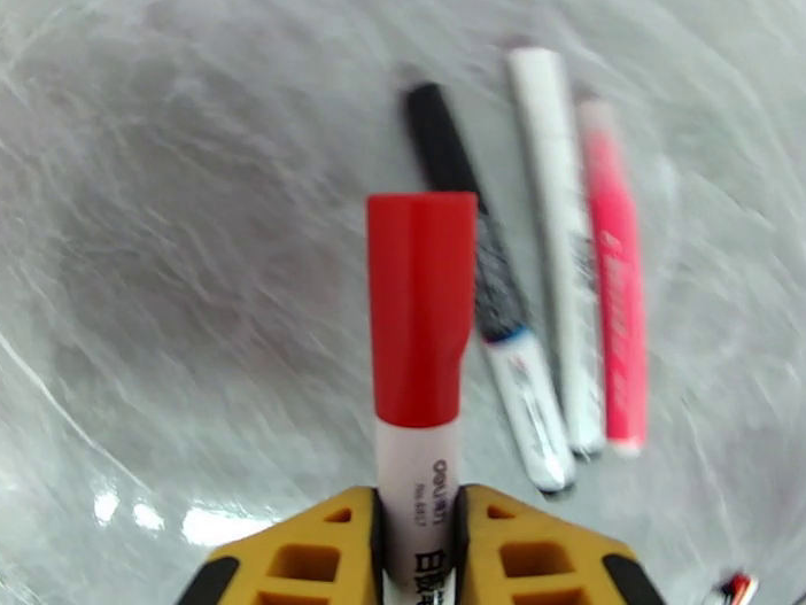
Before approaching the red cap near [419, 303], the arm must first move three millimetres left and forty-eight millimetres up.
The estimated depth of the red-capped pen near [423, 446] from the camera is seventy-five millimetres.
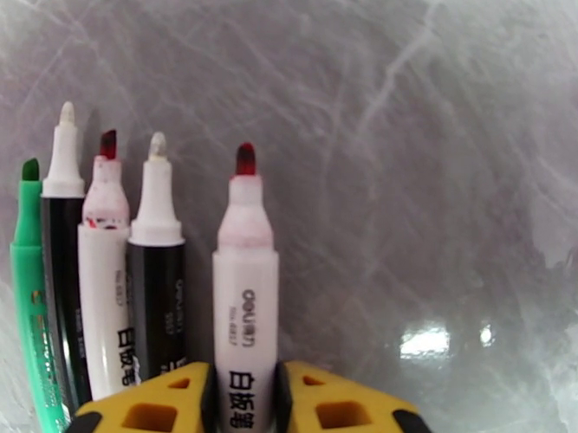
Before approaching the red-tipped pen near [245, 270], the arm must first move three millimetres left and thirty-five millimetres up.
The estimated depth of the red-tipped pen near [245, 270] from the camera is seventy-eight millimetres.
